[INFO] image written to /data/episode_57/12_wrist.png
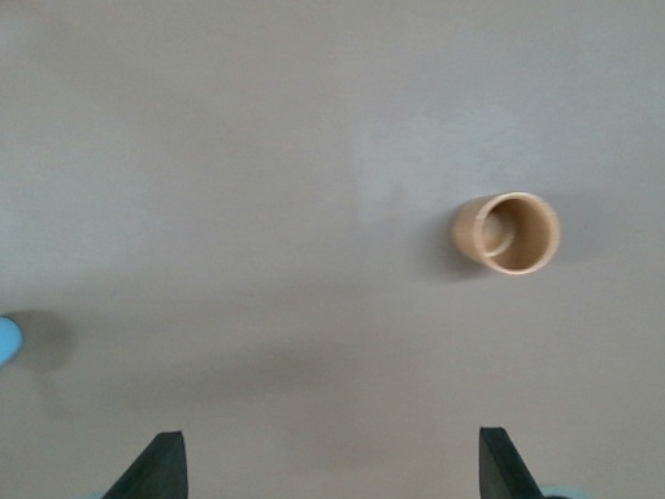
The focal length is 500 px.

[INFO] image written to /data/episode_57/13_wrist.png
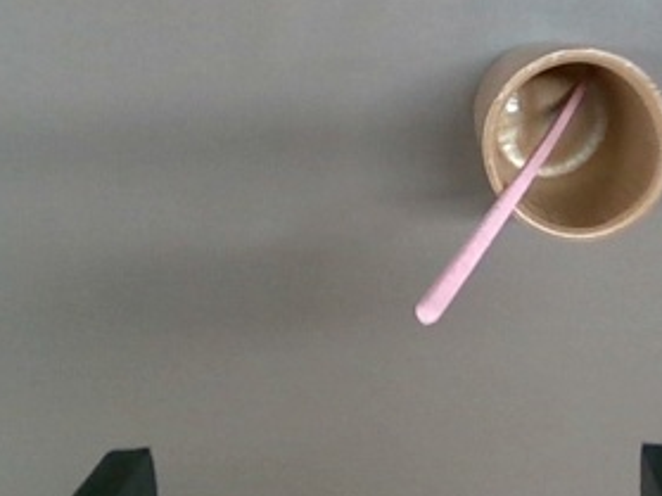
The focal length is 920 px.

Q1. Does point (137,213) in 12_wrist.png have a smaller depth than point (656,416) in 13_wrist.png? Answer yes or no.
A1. no

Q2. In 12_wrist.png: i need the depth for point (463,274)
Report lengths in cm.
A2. 61.0 cm

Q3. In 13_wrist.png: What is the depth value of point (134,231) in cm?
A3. 53.9 cm

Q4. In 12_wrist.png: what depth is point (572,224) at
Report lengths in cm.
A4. 59.3 cm

